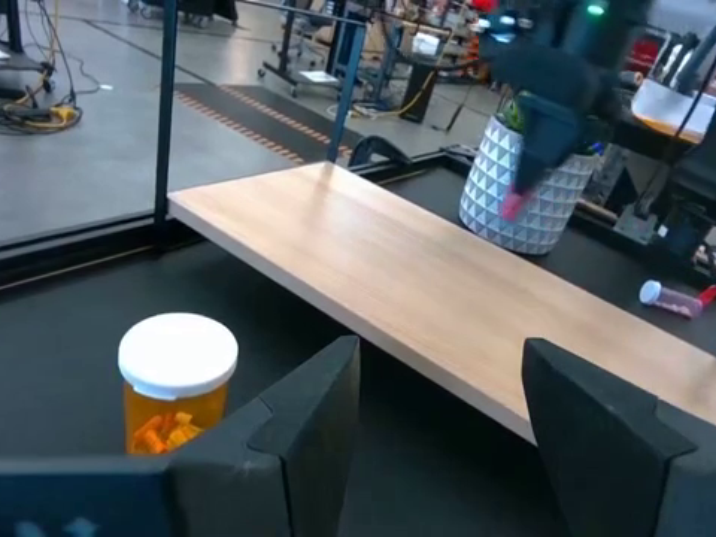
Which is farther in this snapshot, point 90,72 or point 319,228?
point 90,72

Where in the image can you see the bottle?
(515, 202)

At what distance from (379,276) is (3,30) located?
276.0cm

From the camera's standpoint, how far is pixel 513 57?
29.8cm

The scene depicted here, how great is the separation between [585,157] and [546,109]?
236mm

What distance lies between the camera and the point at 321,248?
36.1 centimetres

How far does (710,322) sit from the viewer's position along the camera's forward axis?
0.545 meters

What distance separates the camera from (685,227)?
2.095 ft

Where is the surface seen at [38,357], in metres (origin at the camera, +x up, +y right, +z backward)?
(-0.052, -0.185, -0.294)

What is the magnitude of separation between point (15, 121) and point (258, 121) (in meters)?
0.972

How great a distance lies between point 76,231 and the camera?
0.376m

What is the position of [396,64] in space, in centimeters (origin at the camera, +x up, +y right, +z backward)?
(99.5, 19.1, -235.9)

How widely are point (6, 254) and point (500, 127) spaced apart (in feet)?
1.539

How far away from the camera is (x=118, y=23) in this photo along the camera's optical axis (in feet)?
11.121

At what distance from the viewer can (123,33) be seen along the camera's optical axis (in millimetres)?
3274

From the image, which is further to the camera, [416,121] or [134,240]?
[416,121]

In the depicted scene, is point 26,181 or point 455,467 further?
point 26,181

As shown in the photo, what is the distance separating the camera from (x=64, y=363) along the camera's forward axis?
0.294 metres
